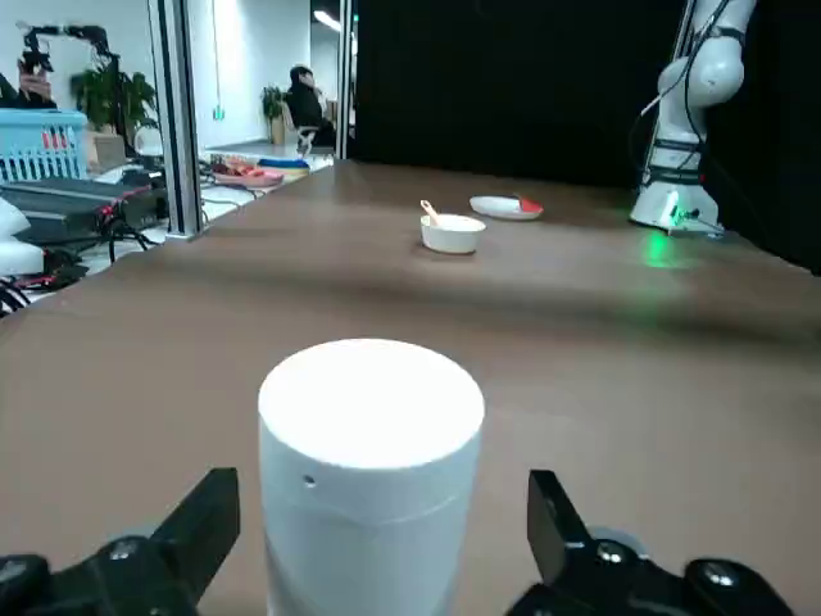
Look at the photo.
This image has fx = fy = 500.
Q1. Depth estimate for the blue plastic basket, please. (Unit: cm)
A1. 103.7 cm.

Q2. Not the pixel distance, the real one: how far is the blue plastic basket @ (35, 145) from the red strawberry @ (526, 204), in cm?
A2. 111.4 cm.

